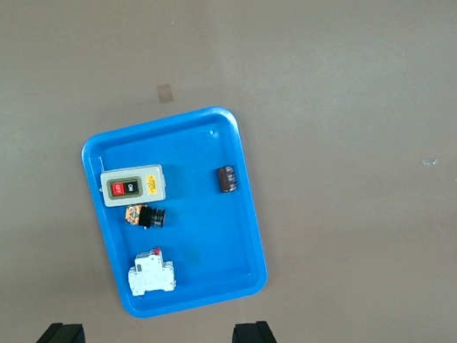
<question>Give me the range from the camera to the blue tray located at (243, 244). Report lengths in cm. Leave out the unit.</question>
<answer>61.4</answer>
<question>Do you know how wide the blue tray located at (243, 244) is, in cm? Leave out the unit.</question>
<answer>26.5</answer>
